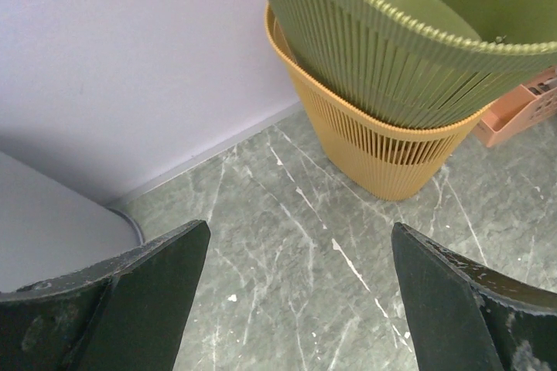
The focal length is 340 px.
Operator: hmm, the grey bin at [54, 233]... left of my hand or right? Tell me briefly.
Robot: For the grey bin at [54, 233], it's left.
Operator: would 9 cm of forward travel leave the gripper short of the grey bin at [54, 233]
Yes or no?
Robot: yes
